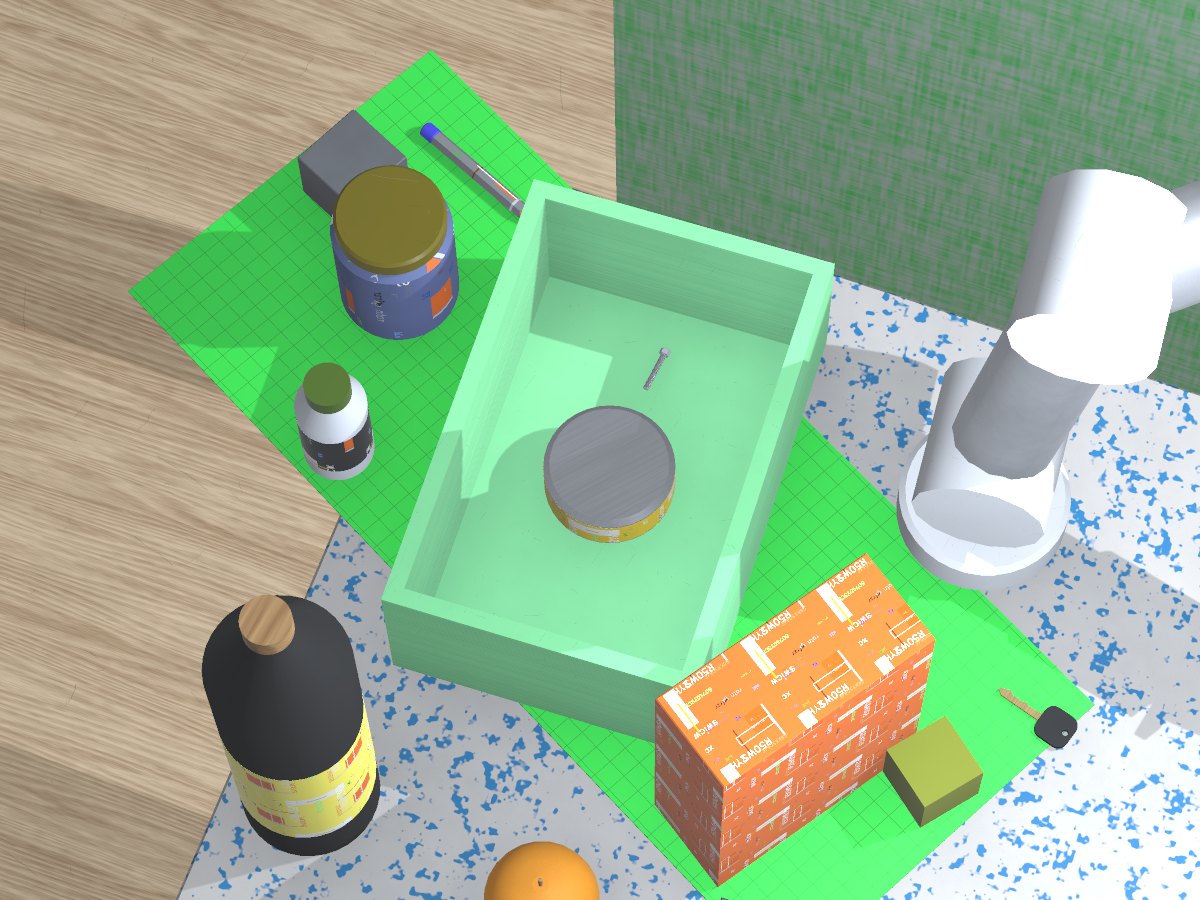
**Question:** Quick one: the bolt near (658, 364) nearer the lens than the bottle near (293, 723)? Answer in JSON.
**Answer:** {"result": false}

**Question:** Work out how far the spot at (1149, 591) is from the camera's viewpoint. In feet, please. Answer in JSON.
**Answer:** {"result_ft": 8.1}

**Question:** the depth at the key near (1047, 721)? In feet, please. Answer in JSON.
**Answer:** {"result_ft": 8.0}

